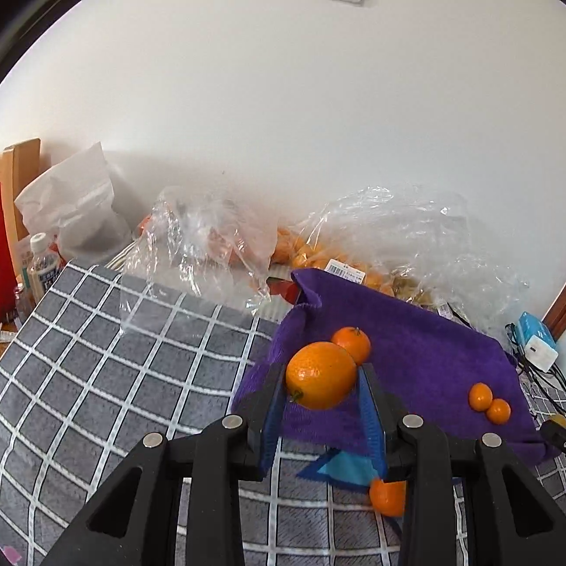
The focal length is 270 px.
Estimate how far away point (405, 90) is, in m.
0.33
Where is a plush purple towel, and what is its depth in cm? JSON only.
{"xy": [425, 358], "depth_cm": 32.6}
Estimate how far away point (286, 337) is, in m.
0.23
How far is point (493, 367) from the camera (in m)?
0.34
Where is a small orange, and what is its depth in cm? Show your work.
Position in the image: (358, 345)
Edge pixels: (339, 329), (368, 355)
Size in pixels = sqrt((368 - 339)^2 + (355 - 329)^2) = 39 px
True size: about 4.0 cm
Depth = focal length * true size / size in pixels = 270 * 4.0 / 39 = 27.7 cm
